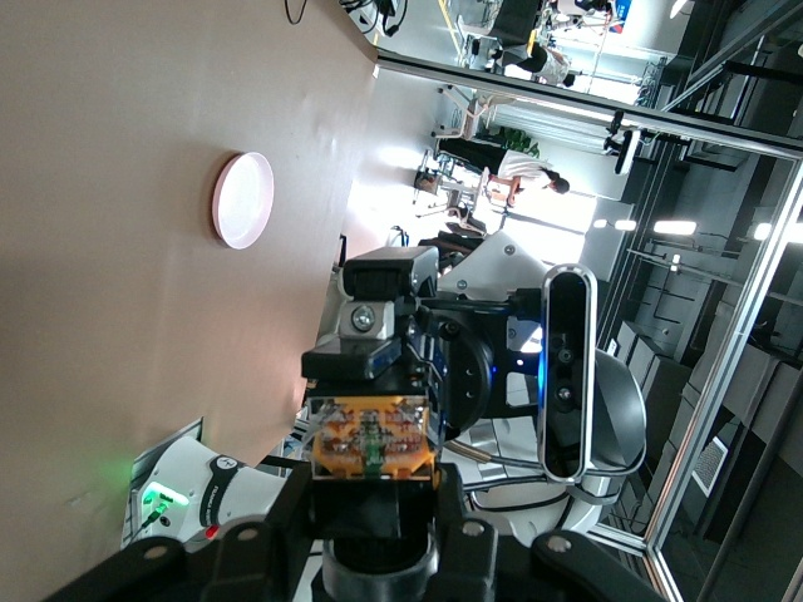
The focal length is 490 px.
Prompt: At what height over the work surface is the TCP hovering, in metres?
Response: Roughly 0.495 metres

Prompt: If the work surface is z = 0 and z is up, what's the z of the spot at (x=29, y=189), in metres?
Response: Roughly 0.000 metres

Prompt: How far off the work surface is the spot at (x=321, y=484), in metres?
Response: Roughly 0.481 metres

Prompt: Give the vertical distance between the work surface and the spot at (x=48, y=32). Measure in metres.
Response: Roughly 0.000 metres

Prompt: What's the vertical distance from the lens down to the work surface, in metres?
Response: Roughly 0.515 metres

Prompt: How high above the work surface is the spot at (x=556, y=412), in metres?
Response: Roughly 0.555 metres

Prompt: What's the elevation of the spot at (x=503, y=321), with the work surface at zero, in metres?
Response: Roughly 0.522 metres

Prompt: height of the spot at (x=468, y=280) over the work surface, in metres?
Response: Roughly 0.497 metres

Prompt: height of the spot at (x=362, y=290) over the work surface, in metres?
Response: Roughly 0.471 metres

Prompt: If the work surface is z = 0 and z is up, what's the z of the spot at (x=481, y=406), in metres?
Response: Roughly 0.523 metres

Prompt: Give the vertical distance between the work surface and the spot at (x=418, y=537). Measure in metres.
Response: Roughly 0.513 metres

